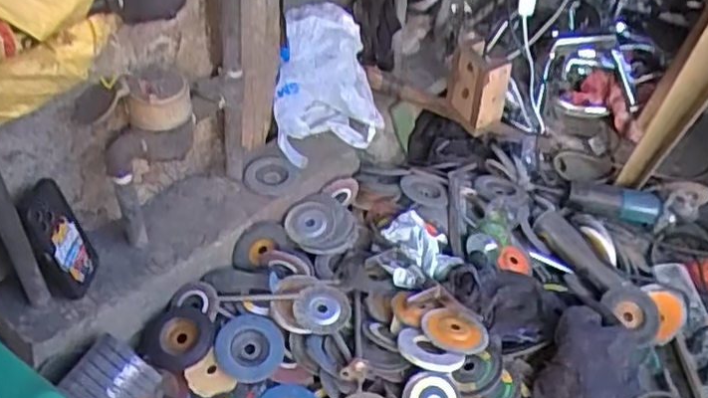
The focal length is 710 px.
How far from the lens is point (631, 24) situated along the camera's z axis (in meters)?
2.086

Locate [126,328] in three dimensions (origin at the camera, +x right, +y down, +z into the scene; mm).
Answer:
(-331, 189, 1023)

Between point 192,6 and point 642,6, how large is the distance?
145.1 cm

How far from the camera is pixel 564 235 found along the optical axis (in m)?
1.315

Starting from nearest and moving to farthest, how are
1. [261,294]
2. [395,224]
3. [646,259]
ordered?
[261,294] → [395,224] → [646,259]

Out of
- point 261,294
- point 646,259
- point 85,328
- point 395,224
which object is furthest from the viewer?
point 646,259

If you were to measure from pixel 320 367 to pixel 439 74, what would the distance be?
76.8 cm

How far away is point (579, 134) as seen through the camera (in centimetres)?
163.9

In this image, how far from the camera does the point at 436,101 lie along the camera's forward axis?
1480 mm

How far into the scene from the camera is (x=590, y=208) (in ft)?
4.599

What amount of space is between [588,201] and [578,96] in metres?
0.425

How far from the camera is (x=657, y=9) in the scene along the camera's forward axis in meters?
2.022

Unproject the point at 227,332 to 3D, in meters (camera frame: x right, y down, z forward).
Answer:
(-0.188, 0.199, 1.045)

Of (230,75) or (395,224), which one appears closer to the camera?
(230,75)

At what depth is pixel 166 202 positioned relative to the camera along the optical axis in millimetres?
1134

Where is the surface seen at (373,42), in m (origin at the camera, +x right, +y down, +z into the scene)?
(0.042, -0.332, 1.496)

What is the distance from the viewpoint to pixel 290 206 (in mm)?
1172

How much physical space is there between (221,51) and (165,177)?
0.251m

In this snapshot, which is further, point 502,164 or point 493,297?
point 502,164

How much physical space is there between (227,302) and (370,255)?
25.9cm

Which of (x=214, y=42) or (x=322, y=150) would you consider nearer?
(x=214, y=42)

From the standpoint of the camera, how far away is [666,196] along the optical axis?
1401 millimetres

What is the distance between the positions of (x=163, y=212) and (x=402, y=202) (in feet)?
1.365
